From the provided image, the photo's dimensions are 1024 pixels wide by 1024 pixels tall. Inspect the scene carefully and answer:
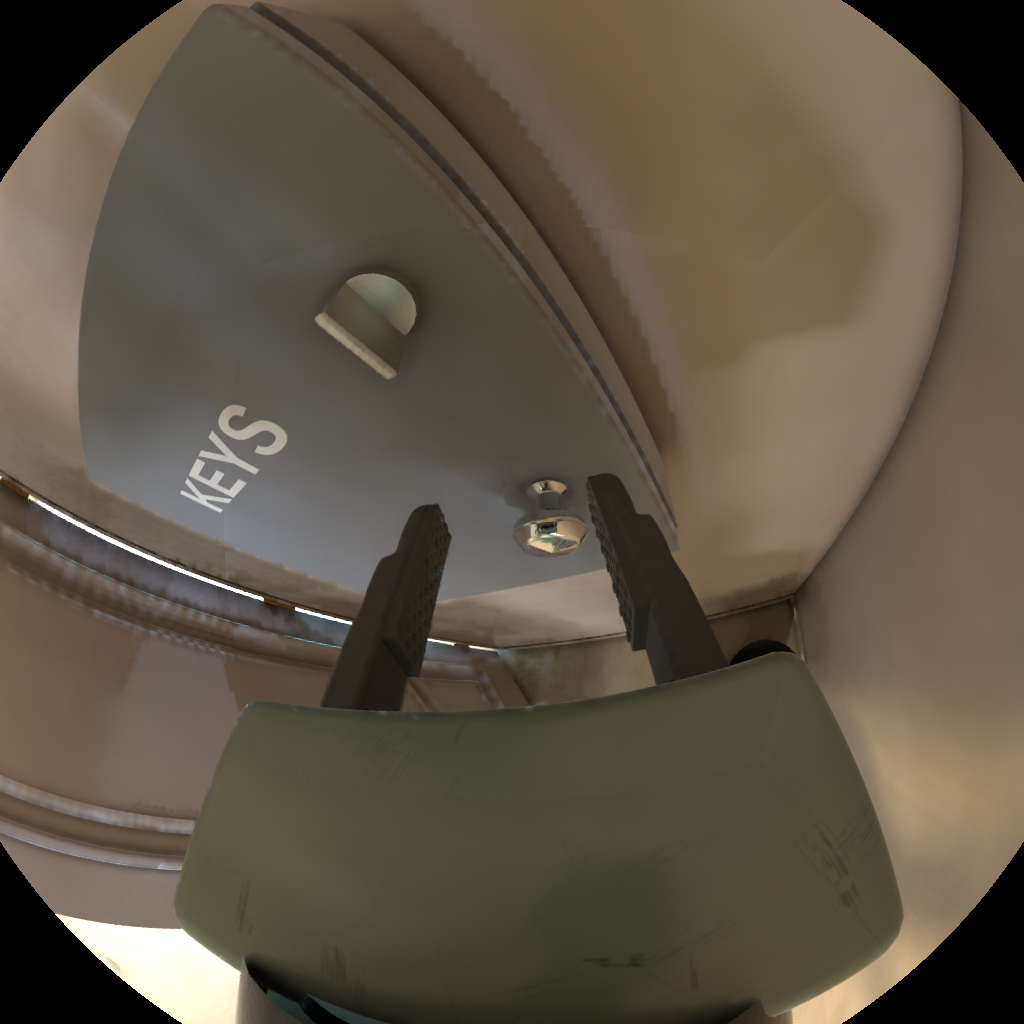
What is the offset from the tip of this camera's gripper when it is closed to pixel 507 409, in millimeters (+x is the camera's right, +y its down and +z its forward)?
(-3, -31, -7)

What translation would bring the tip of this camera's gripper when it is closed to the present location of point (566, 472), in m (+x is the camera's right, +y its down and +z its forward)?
(0.023, -0.012, 0.030)

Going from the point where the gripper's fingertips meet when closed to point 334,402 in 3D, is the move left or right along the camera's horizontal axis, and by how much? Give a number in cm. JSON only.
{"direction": "left", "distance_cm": 6.6}

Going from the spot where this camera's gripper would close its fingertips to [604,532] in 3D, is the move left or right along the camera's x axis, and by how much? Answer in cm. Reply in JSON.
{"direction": "right", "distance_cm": 2.4}

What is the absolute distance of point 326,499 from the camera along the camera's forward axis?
18.0cm

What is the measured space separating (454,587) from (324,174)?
1.033ft

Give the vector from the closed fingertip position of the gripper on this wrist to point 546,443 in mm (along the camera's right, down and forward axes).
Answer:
(12, -22, 11)

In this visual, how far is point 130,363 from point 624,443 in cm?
21.0

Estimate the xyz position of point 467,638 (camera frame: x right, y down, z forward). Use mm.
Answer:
(-163, 464, 1285)

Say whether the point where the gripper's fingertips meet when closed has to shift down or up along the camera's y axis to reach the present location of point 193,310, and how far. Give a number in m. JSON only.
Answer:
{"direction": "up", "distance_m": 0.057}

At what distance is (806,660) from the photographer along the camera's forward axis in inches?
34.11

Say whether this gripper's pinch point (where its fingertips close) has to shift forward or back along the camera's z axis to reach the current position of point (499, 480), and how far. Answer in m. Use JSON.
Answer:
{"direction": "forward", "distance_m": 0.035}

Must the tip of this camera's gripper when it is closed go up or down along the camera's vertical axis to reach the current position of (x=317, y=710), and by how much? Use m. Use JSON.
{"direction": "down", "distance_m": 0.035}

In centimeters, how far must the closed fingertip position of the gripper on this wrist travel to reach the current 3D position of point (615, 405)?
6.3

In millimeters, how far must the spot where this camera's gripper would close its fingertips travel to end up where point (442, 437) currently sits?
37

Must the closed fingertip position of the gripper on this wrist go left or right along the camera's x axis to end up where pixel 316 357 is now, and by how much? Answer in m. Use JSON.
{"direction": "left", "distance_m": 0.064}

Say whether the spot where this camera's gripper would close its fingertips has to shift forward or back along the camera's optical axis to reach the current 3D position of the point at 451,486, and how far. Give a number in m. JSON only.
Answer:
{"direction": "forward", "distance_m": 0.038}

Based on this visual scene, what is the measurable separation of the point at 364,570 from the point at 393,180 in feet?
0.914

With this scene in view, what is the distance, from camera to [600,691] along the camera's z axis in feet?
4.261

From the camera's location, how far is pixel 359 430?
0.133 metres
